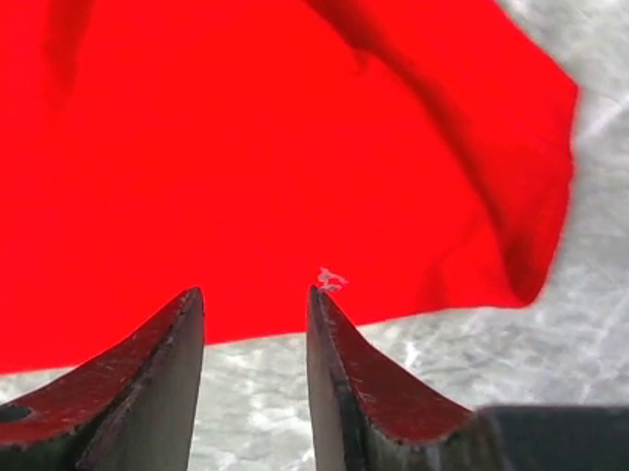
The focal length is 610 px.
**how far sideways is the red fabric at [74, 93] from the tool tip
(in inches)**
2.9 left

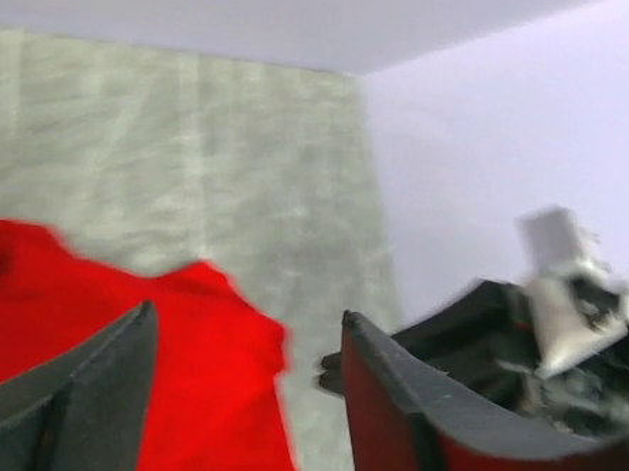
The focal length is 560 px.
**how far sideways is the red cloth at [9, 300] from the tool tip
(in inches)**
4.6 left

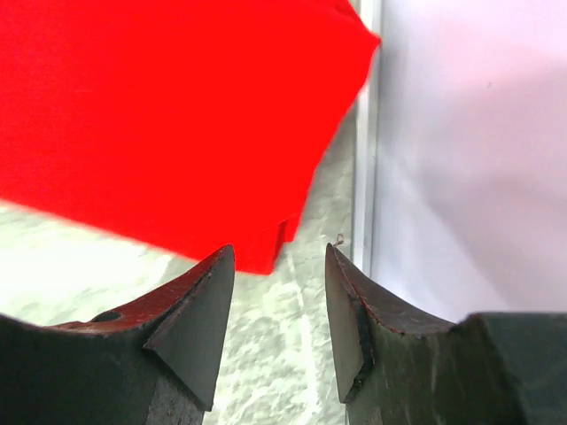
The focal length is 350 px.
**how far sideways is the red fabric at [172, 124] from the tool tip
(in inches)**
2.8 left

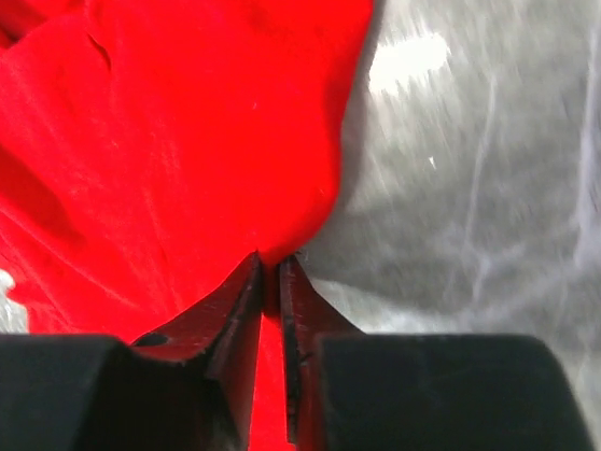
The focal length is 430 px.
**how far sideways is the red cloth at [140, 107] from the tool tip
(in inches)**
1.9 left

